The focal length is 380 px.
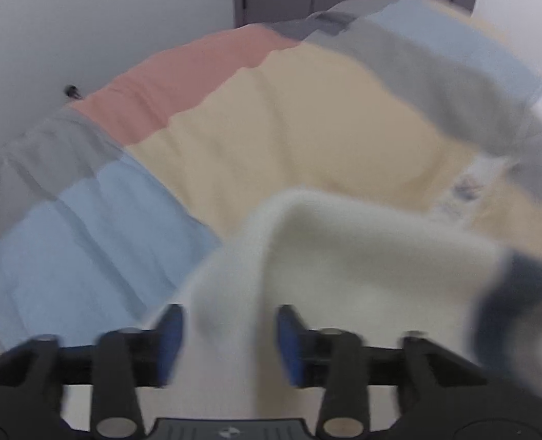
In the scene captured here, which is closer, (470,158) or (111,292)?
(111,292)

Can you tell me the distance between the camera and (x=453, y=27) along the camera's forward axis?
0.45 m

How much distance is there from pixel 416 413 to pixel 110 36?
140.9 centimetres

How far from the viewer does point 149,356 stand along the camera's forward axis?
9.2 centimetres

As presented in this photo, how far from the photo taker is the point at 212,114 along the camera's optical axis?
286mm

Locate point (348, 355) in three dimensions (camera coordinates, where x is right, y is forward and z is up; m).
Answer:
(0.020, 0.091, -0.033)

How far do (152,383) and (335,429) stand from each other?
0.05m

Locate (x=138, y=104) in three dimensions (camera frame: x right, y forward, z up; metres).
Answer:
(-0.108, 0.298, 0.097)

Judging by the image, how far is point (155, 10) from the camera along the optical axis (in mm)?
1203

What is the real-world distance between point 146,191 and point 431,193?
199 millimetres

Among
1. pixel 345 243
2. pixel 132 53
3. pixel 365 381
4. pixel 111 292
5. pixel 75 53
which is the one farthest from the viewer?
pixel 132 53

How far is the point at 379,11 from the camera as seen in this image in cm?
44.6

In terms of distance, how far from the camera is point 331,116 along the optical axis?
0.30 metres

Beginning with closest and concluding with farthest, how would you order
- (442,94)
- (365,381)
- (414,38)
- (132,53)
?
1. (365,381)
2. (442,94)
3. (414,38)
4. (132,53)

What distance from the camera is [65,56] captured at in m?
1.08

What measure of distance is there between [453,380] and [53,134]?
0.32 meters

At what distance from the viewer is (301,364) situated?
9.7cm

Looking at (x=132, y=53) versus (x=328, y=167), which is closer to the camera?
(x=328, y=167)

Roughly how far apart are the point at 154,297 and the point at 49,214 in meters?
0.10

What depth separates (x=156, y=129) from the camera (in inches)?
10.92

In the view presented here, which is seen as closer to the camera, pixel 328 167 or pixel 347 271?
pixel 347 271

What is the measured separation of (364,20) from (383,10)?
66 millimetres

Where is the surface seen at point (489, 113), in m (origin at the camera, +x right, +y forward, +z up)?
(0.220, 0.332, 0.106)
